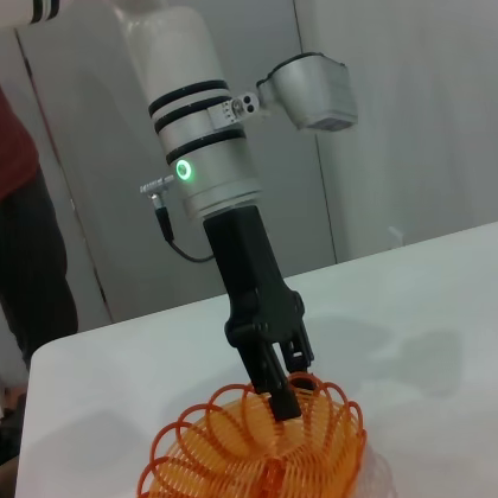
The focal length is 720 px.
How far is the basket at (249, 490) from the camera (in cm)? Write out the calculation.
Physical size ≈ 13.7 cm
Edges: (144, 470), (358, 470)
Size in the image = 358 - 144 = 214 px
Depth = focal length · physical size / size in the image = 720 · 13.7 / 214 = 46.1 cm
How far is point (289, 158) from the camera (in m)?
2.173
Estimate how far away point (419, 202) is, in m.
1.571
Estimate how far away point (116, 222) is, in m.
2.109
